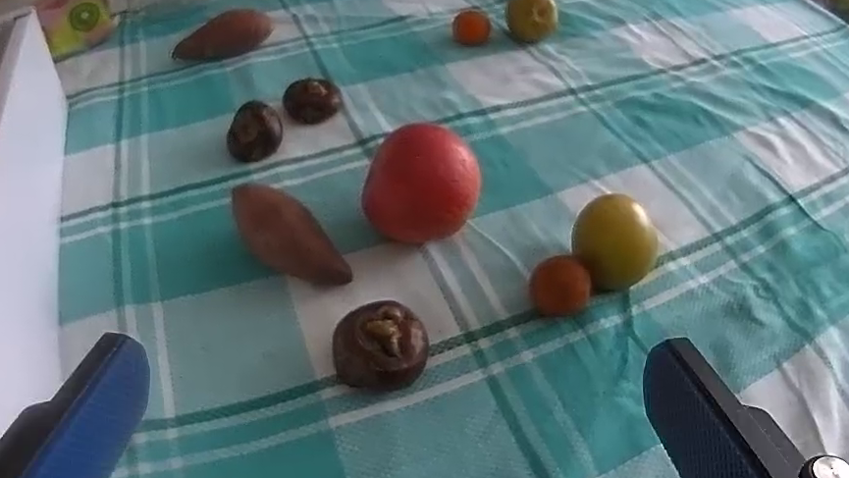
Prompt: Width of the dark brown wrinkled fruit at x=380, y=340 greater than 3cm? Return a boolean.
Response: true

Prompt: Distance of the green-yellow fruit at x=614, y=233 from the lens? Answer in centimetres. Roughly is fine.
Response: 30cm

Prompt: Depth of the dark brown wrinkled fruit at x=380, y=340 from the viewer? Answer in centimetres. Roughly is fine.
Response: 27cm

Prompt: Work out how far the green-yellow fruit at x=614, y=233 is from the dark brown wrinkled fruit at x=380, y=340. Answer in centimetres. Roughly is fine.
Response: 13cm

